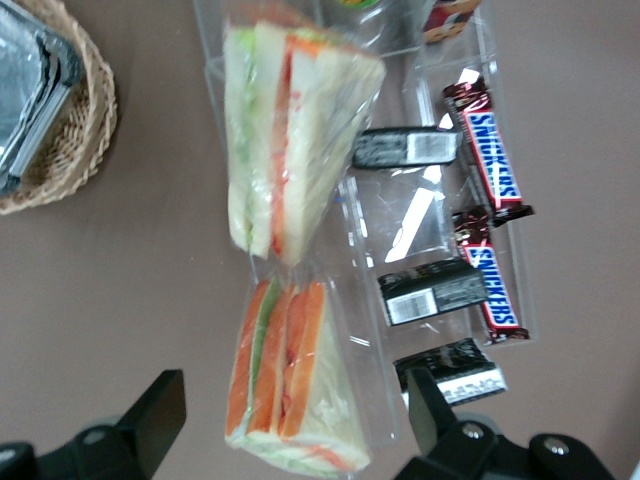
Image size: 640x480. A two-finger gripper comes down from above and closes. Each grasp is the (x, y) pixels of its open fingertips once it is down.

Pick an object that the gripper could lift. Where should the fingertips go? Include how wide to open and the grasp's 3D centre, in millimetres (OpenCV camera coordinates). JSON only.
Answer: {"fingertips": [[382, 322], [469, 250]], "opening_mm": 88, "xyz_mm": [79, 37, 304]}

